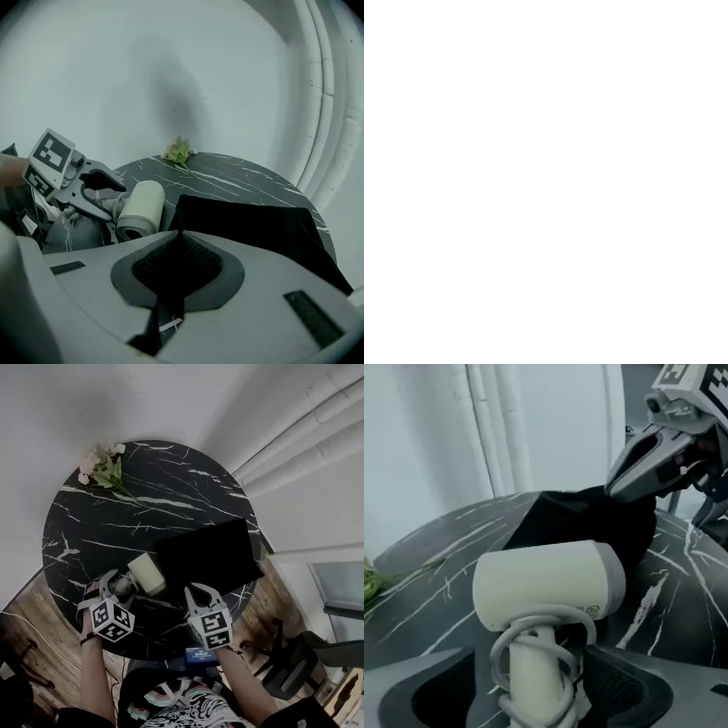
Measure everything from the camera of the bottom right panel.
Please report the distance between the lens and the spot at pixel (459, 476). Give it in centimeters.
The spot at pixel (459, 476) sits about 75 centimeters away.
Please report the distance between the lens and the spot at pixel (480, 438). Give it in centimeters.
The spot at pixel (480, 438) sits about 58 centimeters away.
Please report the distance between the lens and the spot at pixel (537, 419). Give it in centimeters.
The spot at pixel (537, 419) sits about 70 centimeters away.
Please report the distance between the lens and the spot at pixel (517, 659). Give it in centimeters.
The spot at pixel (517, 659) sits about 7 centimeters away.
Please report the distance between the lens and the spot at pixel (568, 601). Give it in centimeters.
The spot at pixel (568, 601) sits about 11 centimeters away.
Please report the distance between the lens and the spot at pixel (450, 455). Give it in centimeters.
The spot at pixel (450, 455) sits about 70 centimeters away.
